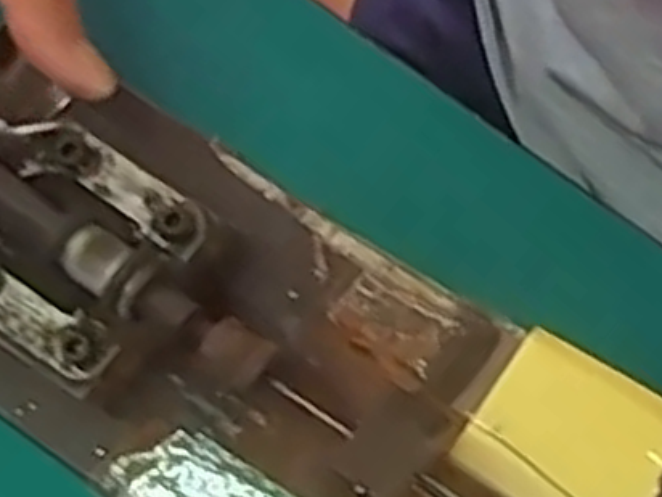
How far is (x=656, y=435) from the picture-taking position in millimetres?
293

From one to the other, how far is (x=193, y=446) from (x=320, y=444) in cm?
3.6

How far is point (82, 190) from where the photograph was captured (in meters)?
0.314

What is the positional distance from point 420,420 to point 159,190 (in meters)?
0.102

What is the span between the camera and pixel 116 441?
0.312 meters

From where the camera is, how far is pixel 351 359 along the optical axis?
310 mm

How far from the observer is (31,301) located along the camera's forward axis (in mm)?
303

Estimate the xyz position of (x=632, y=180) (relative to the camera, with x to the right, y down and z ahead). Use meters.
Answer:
(0.111, -0.025, 0.405)

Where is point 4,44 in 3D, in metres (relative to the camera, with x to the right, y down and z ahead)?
(-0.097, -0.061, 0.352)

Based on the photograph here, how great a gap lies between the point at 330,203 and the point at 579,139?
13.2cm

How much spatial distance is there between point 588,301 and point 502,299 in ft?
0.081

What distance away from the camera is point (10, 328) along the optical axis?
0.302 meters

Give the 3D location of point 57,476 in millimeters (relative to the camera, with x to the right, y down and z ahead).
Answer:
(-78, 66, 327)

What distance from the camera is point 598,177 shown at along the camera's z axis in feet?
1.363

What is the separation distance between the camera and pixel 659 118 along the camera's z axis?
0.373 meters

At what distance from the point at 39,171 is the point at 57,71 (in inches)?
1.13

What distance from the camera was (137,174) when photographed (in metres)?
0.312
